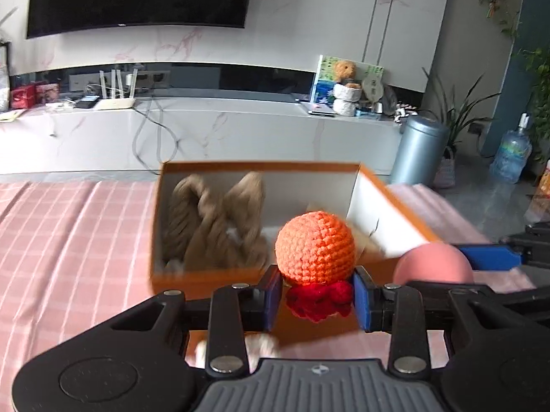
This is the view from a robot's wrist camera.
<question>Edge to edge, how wide is the orange crochet ball at 314,245?
a. 3.6 cm
b. 0.8 cm
c. 1.7 cm</question>
<answer>a.</answer>
<question>What's the distance to the orange crochet ball at 314,245 from the camera position?
a. 13.4 cm
b. 29.3 cm</question>
<answer>a.</answer>
